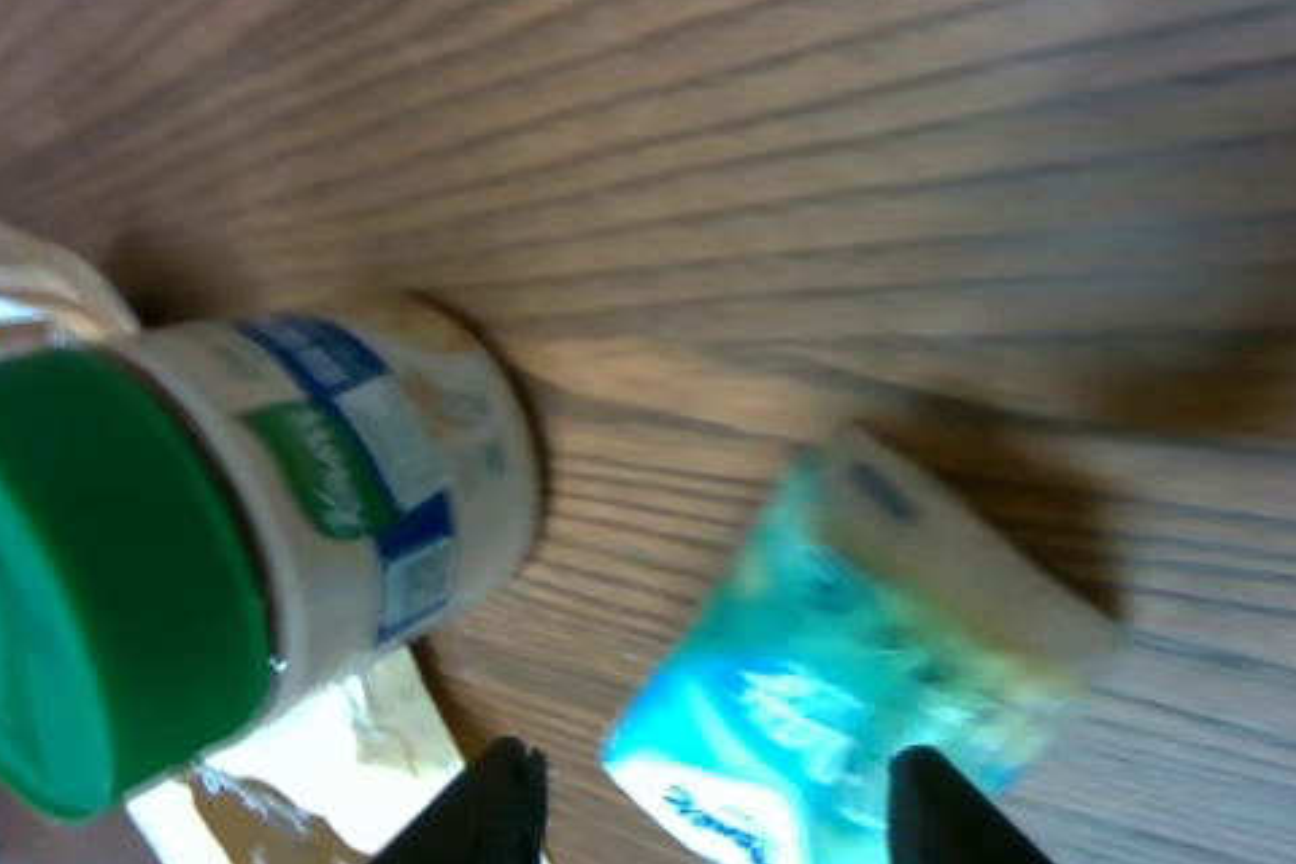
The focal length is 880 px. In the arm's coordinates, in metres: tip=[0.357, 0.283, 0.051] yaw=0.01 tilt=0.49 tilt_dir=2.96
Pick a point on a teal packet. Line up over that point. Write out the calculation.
Teal packet: pixel (886, 641)
Where the gripper would land: (825, 676)
Gap right in the image: about 0.007 m
Gap up in the image: about 0.006 m
Image right, in the arm's axes = (cos(yaw), sin(yaw)) = (cos(0.01), sin(0.01)) = (1.000, 0.010)
Image up, in the arm's axes = (-sin(yaw), cos(yaw)) = (-0.010, 1.000)
Move = gap right * image right + gap up * image up = 0.007 * (1.000, 0.010) + 0.006 * (-0.010, 1.000) = (0.007, 0.006) m
Goal = tip + move = (0.357, 0.283) + (0.007, 0.006) = (0.364, 0.289) m
Distance to move = sqrt(0.007^2 + 0.006^2) = 0.009 m
Lined up before the move (within 0.02 m)? 0.009 < 0.02, so yes
